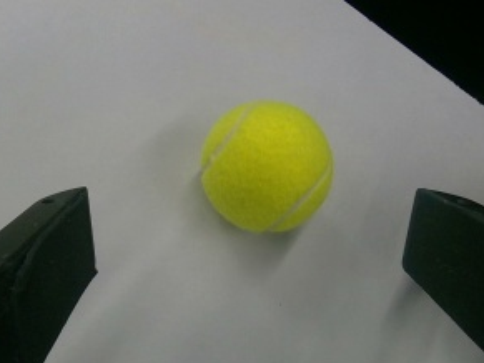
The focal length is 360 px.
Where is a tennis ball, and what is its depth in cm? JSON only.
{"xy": [266, 152], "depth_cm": 15.6}
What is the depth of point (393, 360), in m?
0.199
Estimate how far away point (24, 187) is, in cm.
18.0
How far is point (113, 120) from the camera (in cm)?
20.9
